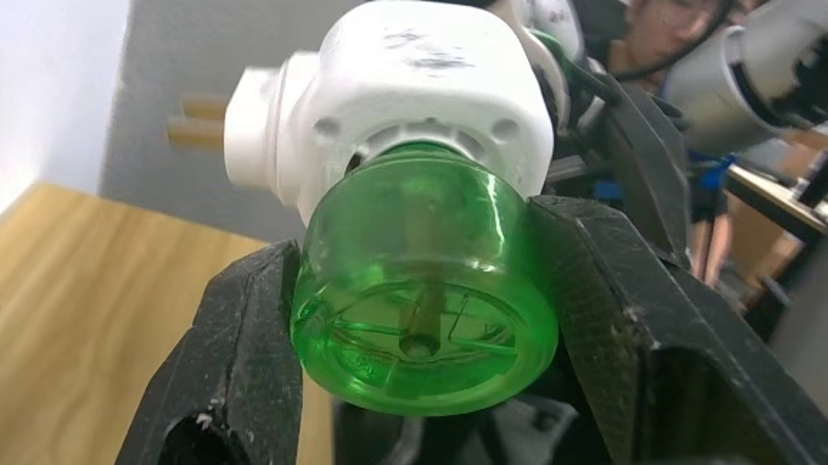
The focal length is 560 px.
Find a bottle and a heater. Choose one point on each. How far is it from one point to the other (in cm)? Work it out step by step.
Bottle: at (412, 294), depth ≈ 8.8 cm
Heater: at (412, 99), depth ≈ 11.0 cm
Gap across the image ≈ 3.5 cm
Depth gap = 11.0 - 8.8 = 2.2 cm
Distance = √(gap across the image² + depth gap²) = √(3.5² + 2.2²) = 4.1 cm
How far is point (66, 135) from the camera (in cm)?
46.2
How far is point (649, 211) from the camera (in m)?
0.137
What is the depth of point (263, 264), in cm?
9.2
